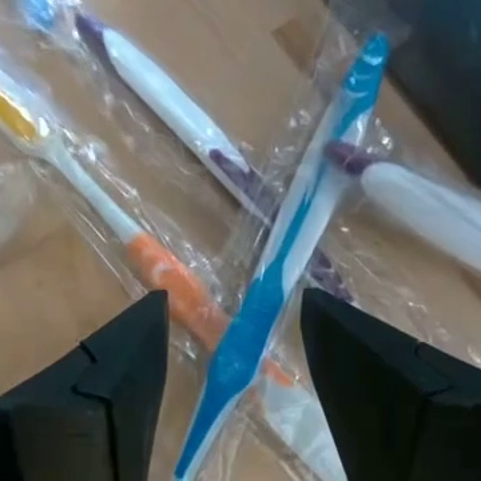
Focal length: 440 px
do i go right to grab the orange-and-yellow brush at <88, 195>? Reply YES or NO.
NO
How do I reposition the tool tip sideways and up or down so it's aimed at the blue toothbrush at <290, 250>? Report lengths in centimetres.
right by 1.3 cm; up by 1.1 cm
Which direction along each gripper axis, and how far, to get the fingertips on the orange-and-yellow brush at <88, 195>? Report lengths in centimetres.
left by 4.4 cm; up by 2.3 cm; forward by 2.6 cm
